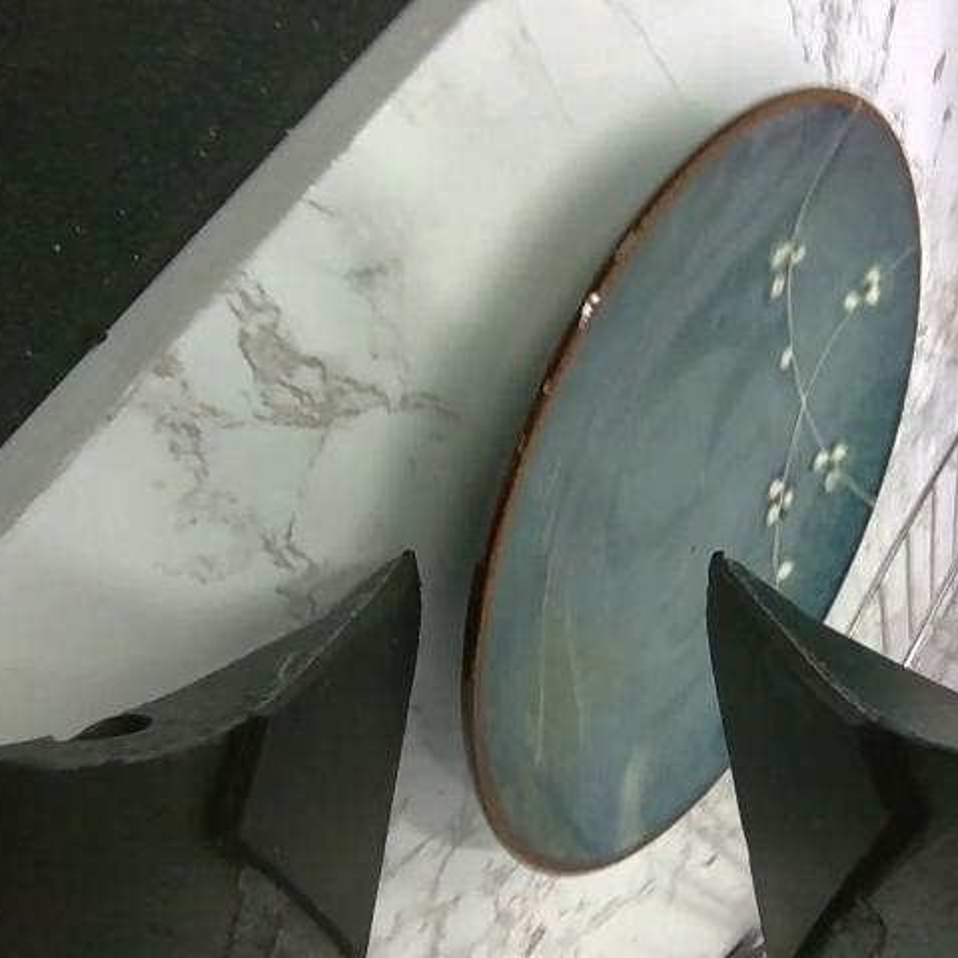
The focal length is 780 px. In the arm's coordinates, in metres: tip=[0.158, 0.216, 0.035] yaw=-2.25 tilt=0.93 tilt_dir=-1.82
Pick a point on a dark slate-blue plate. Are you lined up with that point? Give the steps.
Dark slate-blue plate: at (761, 288)
Where the gripper would land if lowered straight down: (515, 565)
Error right in the picture ≈ 0.100 m
Error up in the picture ≈ 0.033 m
Picture right, in the arm's axes = (cos(yaw), sin(yaw)) = (cos(-2.25), sin(-2.25)) = (-0.628, -0.778)
Picture up, in the arm's axes = (-sin(yaw), cos(yaw)) = (0.778, -0.628)
Move = error right × picture right + error up × picture up = 0.100 × (-0.628, -0.778) + 0.033 × (0.778, -0.628) = (-0.037, -0.099) m
New position = tip + move = (0.158, 0.216) + (-0.037, -0.099) = (0.121, 0.117) m
Length of the move = √((-0.037)² + (-0.099)²) = 0.106 m
Lined up (within 0.02 m)? 0.106 ≥ 0.02, so no
